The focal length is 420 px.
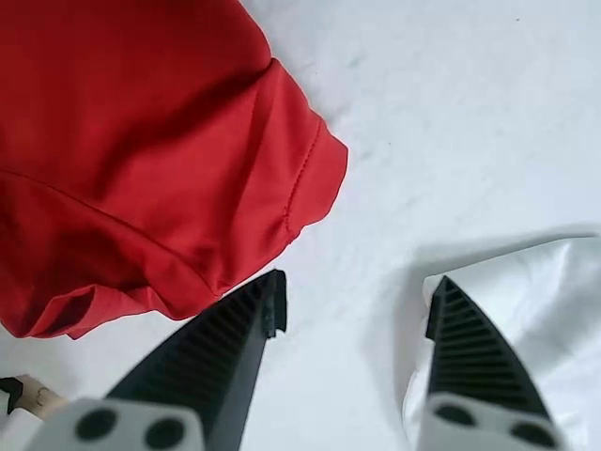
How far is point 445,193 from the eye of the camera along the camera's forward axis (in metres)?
0.263

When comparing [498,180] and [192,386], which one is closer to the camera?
[192,386]

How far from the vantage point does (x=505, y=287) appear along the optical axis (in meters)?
0.264

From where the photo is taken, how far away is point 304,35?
0.226 meters

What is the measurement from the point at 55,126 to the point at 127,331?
0.394 feet

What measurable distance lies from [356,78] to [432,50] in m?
0.046

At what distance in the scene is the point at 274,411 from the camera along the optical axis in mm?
283

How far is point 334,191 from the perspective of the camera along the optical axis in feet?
0.814

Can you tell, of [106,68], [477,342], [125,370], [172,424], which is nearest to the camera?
[172,424]

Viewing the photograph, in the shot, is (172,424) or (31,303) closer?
(172,424)

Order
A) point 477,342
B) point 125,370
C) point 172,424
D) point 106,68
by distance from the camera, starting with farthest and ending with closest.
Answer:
point 125,370
point 106,68
point 477,342
point 172,424

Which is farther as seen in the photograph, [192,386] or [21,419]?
[21,419]

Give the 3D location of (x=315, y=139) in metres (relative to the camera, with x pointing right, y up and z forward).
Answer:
(0.003, 0.047, 0.232)

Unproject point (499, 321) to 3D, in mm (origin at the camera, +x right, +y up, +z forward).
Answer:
(120, -61, 270)

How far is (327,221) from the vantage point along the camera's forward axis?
0.836ft

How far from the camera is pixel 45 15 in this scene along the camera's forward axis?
0.668 feet

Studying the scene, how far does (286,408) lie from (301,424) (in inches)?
0.68

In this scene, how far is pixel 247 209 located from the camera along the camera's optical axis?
236 mm

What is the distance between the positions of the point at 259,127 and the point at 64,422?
6.99 inches

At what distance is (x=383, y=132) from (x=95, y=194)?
16.2cm

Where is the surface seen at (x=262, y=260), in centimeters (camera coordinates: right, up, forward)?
(-2.8, -2.0, 24.8)

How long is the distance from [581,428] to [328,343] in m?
0.220

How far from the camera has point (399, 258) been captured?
0.884 feet
